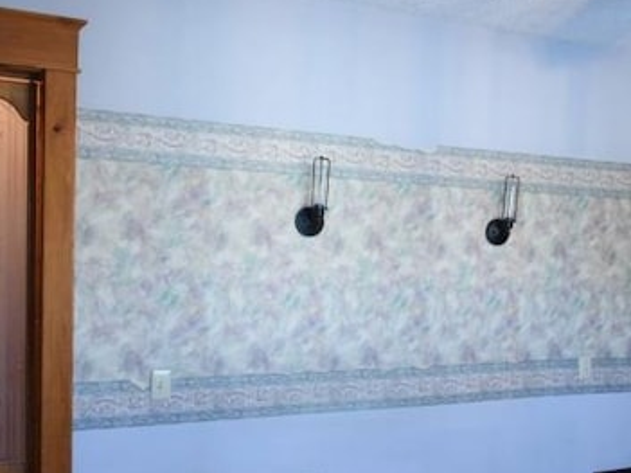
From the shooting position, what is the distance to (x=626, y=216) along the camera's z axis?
388 centimetres

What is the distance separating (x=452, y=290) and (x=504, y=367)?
0.46 m

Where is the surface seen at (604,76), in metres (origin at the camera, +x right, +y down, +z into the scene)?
(1.39, -0.77, 3.87)

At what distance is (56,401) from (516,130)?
2.23 m

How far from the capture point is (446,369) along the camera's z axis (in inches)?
139

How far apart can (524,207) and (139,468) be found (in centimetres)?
198

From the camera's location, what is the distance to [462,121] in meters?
3.57

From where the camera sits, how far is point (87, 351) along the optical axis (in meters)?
3.01

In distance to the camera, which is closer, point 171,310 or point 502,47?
point 171,310

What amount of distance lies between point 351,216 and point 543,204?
982 millimetres

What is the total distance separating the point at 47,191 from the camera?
291 cm

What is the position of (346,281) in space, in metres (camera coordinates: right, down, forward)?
(0.13, 0.18, 3.35)

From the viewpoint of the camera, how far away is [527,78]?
3.71m

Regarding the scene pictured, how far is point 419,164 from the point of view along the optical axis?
347 centimetres

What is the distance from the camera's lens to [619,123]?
3.89 metres

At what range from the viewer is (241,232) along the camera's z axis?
10.5 feet

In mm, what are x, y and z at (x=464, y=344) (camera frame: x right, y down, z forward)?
(664, 480, 3572)

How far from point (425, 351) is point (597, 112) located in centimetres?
145

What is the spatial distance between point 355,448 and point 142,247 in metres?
1.20

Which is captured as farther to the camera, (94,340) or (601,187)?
(601,187)

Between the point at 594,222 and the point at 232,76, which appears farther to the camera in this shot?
the point at 594,222
